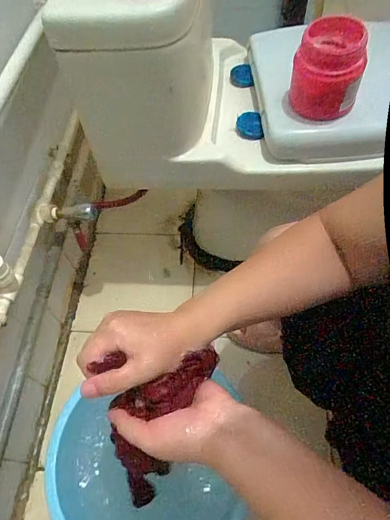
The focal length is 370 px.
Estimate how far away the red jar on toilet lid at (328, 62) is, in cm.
54.3
